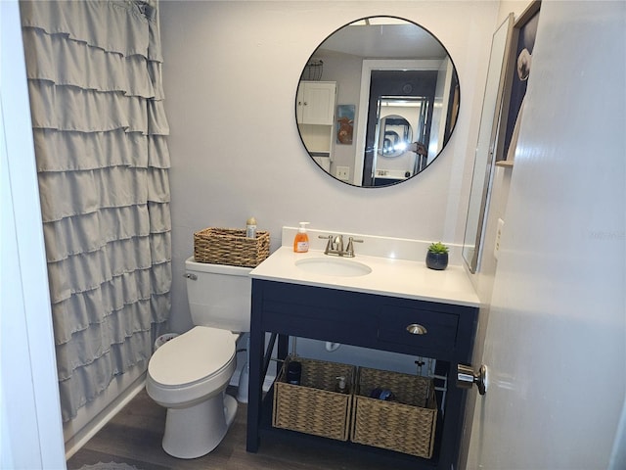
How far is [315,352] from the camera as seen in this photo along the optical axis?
2.21 m

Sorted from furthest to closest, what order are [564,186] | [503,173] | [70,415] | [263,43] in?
1. [263,43]
2. [70,415]
3. [503,173]
4. [564,186]

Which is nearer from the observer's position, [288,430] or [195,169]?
[288,430]

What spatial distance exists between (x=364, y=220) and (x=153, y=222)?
1.12 m

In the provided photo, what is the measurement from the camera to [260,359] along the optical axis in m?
1.80

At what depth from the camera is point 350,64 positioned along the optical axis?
6.31 ft

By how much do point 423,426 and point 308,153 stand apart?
138 centimetres

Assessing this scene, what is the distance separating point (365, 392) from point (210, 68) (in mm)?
1832

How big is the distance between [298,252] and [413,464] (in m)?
1.09

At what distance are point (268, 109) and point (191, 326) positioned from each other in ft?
4.41

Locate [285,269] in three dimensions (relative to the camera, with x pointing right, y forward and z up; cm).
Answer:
(-12, 175, -15)

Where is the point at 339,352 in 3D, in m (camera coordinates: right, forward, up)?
(0.15, 2.19, -0.65)

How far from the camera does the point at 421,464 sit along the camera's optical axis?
1700 millimetres

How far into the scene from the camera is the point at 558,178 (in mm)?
560

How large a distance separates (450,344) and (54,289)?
1.54m

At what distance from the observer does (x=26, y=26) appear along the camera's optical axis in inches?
52.4

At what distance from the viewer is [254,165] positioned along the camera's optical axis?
6.97 ft

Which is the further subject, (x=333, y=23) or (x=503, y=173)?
(x=333, y=23)

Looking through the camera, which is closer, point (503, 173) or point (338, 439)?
point (503, 173)

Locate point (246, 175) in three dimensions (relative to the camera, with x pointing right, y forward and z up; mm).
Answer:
(-357, 2143, 320)

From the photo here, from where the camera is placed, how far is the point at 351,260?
6.44ft

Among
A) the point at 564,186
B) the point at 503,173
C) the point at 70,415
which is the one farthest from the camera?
the point at 70,415

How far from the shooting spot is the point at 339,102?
6.45 feet
